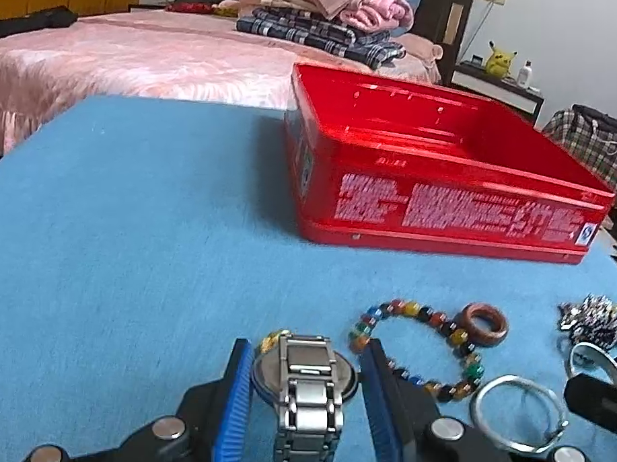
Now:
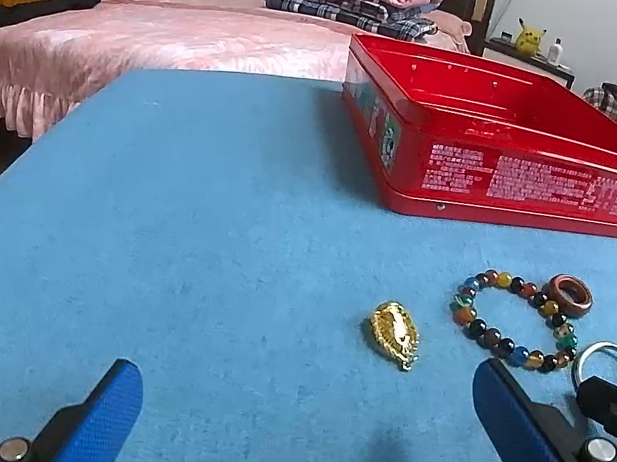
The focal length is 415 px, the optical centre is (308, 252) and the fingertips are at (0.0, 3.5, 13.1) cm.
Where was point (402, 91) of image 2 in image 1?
[318, 123]
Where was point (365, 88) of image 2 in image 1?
[297, 118]
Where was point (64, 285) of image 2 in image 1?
out of view
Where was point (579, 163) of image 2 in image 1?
[503, 190]
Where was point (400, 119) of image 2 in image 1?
[313, 151]
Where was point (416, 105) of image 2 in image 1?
[325, 137]
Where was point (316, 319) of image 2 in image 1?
[211, 343]
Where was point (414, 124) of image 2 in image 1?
[324, 156]
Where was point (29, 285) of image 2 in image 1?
out of view
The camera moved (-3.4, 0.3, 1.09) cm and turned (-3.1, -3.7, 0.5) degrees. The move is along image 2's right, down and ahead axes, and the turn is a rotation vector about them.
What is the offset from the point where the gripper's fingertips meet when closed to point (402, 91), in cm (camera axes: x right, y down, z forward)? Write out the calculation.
In image 1: (318, 123)
Lens distortion: too large to triangulate
Depth by eye ≈ 21.3 cm
Right of the camera ≈ 5.2 cm
Down from the camera ≈ -8.9 cm
Offset = (right, down, depth) − fingertips = (5.2, -8.9, 21.3) − (0.0, 3.5, 13.1) = (5.2, -12.4, 8.2) cm
Between the fingers? no
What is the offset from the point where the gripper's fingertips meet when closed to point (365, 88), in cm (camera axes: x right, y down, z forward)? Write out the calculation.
In image 1: (297, 118)
Lens distortion: too large to triangulate
Depth by eye ≈ 29.6 cm
Right of the camera ≈ 4.4 cm
Down from the camera ≈ -12.5 cm
Offset = (right, down, depth) − fingertips = (4.4, -12.5, 29.6) − (0.0, 3.5, 13.1) = (4.4, -16.0, 16.5) cm
Between the fingers? no
